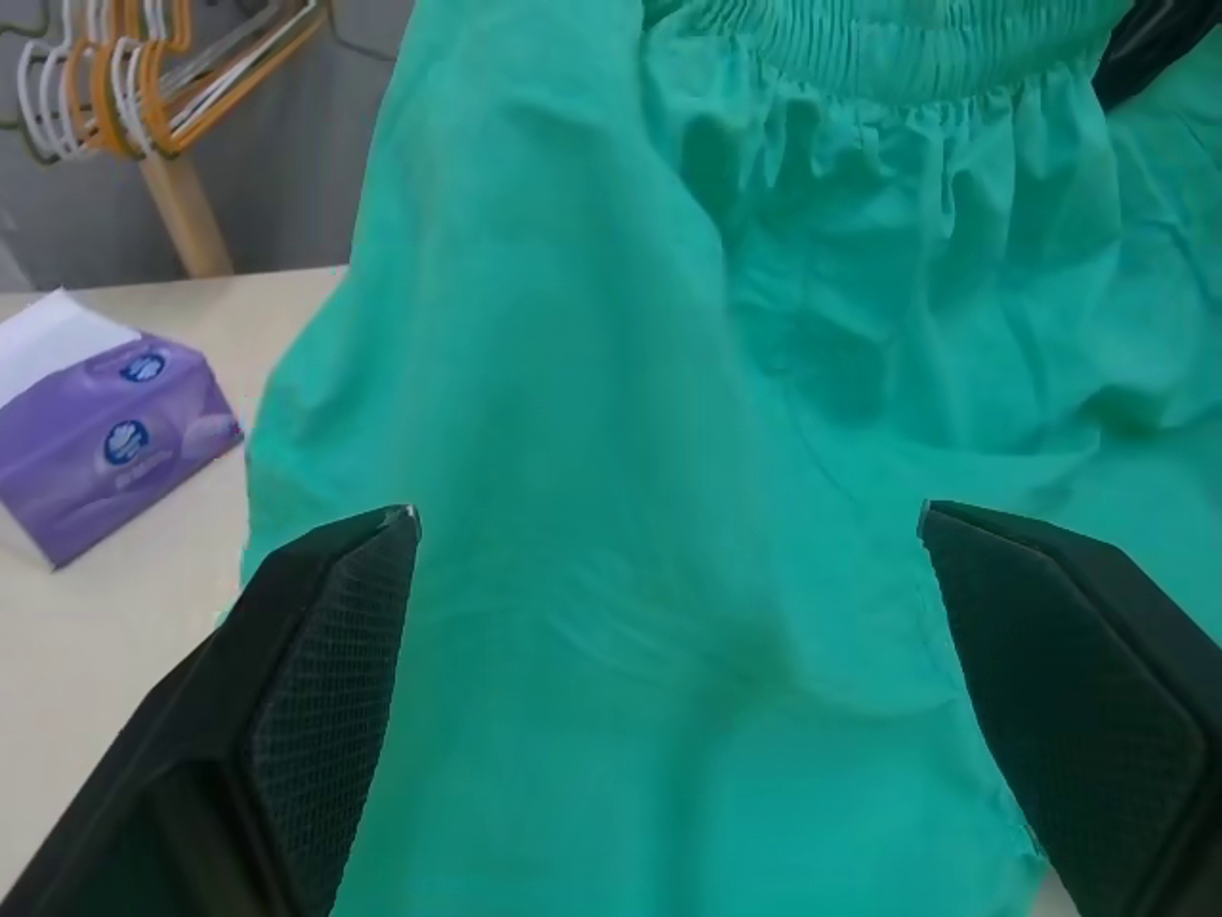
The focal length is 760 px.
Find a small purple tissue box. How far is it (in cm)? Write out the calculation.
Position in the image: (117, 428)
Edges: (50, 374), (142, 508)
Span in the image = √((142 - 50)² + (508 - 374)²) = 163 px
Real span ≈ 8.1 cm
Depth = focal length × real span / span in the image = 760 × 8.1 / 163 = 37.8 cm
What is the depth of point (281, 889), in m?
0.065
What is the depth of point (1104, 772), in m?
0.070
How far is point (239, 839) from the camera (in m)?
0.062
